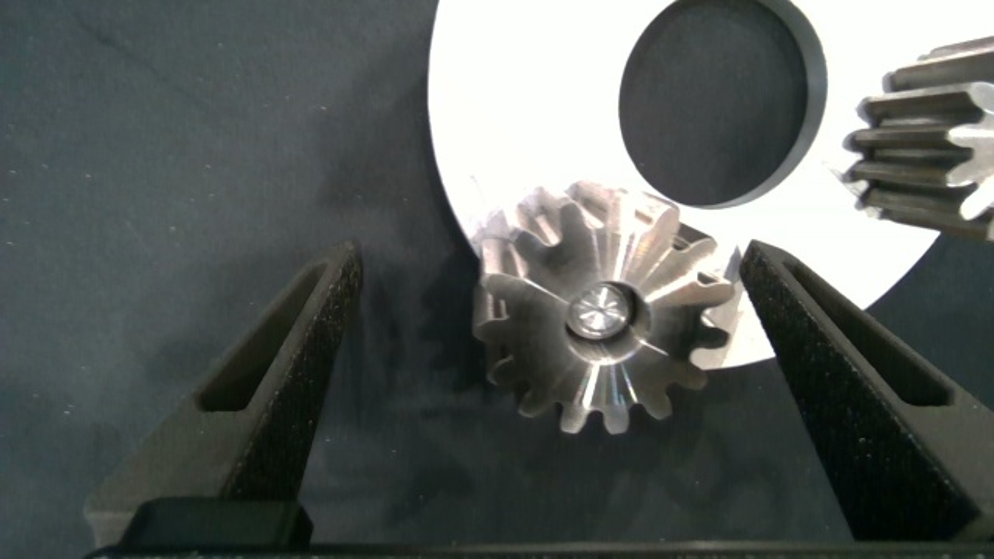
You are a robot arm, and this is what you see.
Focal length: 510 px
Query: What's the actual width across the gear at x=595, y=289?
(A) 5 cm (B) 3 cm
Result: A
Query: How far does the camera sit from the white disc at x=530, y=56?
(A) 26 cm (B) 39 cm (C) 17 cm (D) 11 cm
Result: D
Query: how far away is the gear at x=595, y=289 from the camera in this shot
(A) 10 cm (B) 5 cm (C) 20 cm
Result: A
